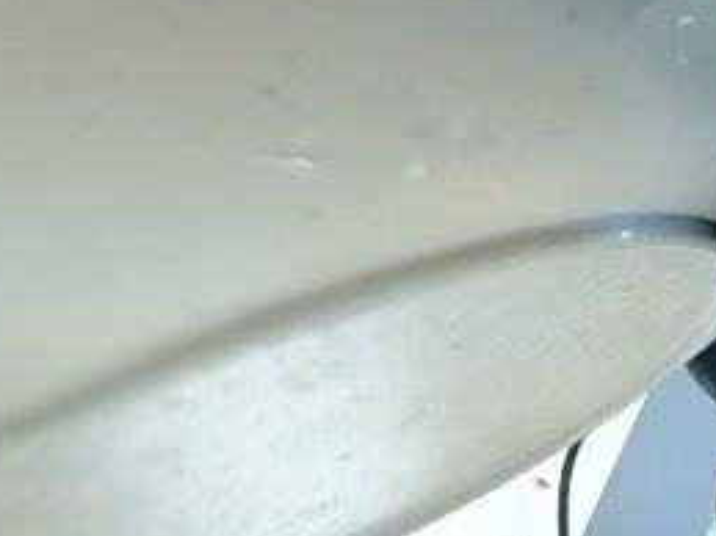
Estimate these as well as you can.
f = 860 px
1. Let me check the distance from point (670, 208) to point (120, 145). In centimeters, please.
Around 6.8 cm.
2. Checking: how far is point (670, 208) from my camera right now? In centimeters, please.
Around 11.0 cm.
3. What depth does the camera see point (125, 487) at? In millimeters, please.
Around 120 mm.
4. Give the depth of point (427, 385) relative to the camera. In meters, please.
Around 0.126 m.
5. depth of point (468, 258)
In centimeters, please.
Around 10.1 cm.
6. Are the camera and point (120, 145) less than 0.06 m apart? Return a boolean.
False
